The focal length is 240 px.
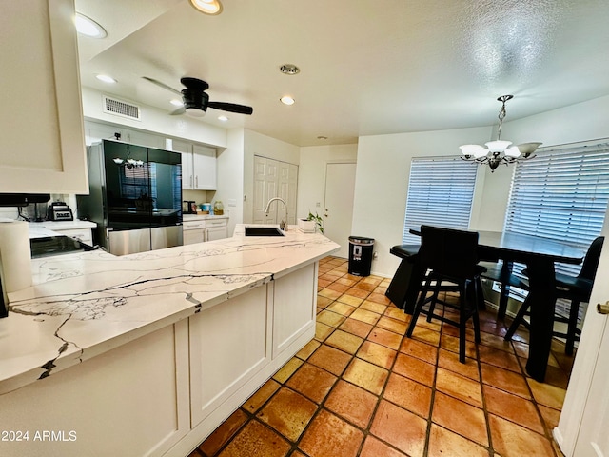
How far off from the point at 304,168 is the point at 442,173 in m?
2.76

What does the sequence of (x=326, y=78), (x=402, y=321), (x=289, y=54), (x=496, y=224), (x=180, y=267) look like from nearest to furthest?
(x=180, y=267), (x=289, y=54), (x=326, y=78), (x=402, y=321), (x=496, y=224)

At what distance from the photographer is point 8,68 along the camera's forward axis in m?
0.66

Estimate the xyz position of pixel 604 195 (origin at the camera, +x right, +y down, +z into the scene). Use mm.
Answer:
(2723, -298, 2166)

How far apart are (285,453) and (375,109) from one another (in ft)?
10.2

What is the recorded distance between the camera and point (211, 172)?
4266 mm

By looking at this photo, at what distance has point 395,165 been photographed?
148 inches

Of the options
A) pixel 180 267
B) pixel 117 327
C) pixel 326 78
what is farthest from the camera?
pixel 326 78

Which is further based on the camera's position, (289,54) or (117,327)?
(289,54)

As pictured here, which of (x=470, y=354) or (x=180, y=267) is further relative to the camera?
(x=470, y=354)

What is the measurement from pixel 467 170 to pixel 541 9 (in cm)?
232

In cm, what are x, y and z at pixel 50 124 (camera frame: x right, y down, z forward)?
(-78, -32, 74)

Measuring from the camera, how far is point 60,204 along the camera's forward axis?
110 inches

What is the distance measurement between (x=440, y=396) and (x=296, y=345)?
105 cm

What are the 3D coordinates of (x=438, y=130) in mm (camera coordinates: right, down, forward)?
(1920, -1401, 3430)

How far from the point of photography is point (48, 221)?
2752 millimetres

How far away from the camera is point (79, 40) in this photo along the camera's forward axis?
5.04ft

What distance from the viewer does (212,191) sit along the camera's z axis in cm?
447

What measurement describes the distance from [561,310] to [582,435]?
1.80 metres

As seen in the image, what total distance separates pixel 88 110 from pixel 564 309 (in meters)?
5.41

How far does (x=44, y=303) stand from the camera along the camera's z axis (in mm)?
869

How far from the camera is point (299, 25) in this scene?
1480mm
